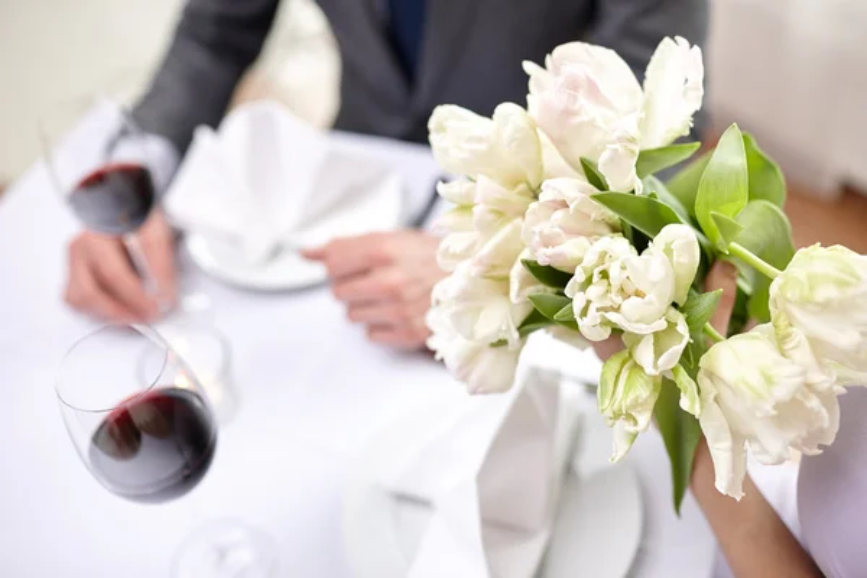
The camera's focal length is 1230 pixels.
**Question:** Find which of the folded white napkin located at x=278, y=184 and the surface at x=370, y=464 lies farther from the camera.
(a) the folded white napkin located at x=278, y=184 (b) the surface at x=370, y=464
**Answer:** a

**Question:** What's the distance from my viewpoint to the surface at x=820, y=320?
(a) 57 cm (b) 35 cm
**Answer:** a

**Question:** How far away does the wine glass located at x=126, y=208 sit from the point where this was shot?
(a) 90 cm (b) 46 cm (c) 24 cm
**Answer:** a

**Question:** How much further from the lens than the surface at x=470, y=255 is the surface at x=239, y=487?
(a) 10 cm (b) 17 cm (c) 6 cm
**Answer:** b

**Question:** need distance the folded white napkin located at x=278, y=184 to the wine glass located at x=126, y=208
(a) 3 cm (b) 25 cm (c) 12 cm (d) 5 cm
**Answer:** c

